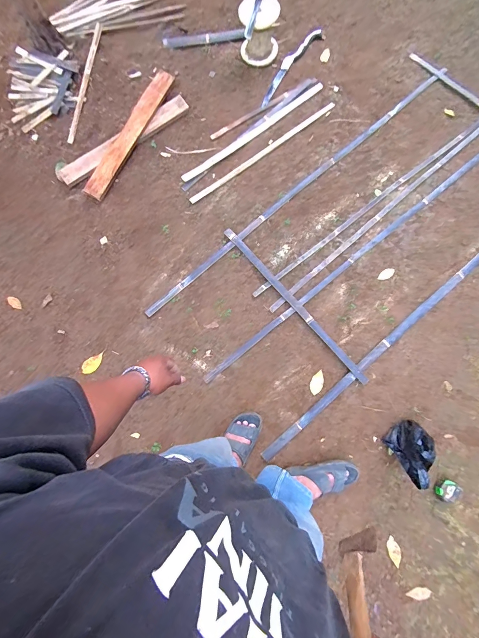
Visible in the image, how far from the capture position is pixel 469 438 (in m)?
1.226

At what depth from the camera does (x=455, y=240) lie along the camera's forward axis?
1.432 meters

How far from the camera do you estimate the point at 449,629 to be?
1.066 metres

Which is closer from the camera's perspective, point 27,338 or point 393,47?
point 27,338

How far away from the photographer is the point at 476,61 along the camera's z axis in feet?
5.584

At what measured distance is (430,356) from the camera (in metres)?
1.302

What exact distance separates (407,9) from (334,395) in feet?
7.420

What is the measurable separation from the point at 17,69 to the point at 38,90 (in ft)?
0.558

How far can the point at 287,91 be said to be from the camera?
5.386 feet

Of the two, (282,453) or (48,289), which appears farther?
(48,289)

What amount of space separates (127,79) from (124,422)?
167.4cm

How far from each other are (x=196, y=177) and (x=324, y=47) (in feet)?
3.569

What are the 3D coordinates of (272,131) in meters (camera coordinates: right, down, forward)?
(0.169, -0.955, 1.597)

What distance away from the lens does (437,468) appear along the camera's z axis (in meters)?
1.197

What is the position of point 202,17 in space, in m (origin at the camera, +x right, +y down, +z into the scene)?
(-0.213, -1.720, 1.784)

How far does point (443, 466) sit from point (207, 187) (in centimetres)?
156.6

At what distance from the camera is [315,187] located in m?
1.517

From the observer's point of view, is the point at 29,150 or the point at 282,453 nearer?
the point at 282,453

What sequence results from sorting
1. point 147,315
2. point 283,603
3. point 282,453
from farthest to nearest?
point 147,315 → point 282,453 → point 283,603

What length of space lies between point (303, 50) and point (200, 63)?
57.8cm

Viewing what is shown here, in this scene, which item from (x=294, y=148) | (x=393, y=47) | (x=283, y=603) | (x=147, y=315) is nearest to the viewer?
(x=283, y=603)

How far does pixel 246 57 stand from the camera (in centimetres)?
169.1

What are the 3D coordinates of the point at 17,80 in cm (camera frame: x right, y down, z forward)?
(-108.6, -116.4, 152.8)
